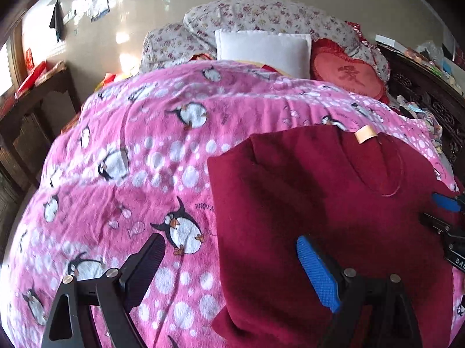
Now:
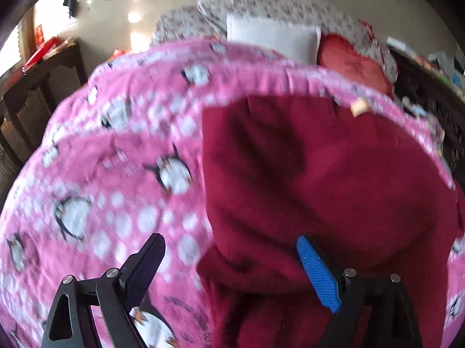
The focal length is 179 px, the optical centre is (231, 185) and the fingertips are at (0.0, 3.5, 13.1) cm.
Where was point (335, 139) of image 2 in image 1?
[344, 173]
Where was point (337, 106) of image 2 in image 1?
[342, 132]
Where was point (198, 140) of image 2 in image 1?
[203, 192]
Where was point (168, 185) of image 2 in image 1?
[179, 244]
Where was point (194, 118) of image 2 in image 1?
[196, 167]
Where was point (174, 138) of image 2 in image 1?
[178, 191]
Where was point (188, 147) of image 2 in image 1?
[194, 200]
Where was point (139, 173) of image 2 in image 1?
[147, 231]
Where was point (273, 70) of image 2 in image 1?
[271, 95]
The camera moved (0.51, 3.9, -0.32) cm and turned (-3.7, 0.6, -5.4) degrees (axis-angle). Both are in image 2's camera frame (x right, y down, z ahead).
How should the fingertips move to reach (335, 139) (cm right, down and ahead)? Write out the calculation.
In image 1: (344, 173)
Lens distortion: too large to triangulate
Depth by eye ≈ 16.6 cm
Right of the camera ≈ 11.3 cm
Down from the camera ≈ -4.9 cm
Offset = (right, down, depth) - fingertips = (11.3, -4.9, 16.6) - (0.0, 3.5, 13.1) = (11.3, -8.4, 3.5) cm
If I closed now, would that point be between the fingertips? no
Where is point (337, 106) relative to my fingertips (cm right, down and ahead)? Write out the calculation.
In image 1: (342, 132)
Lens distortion: too large to triangulate
Depth by eye ≈ 18.4 cm
Right of the camera ≈ 13.7 cm
Down from the camera ≈ -10.1 cm
Offset = (right, down, depth) - fingertips = (13.7, -10.1, 18.4) - (0.0, 3.5, 13.1) = (13.7, -13.6, 5.3) cm
If I closed now, would that point be between the fingertips? no
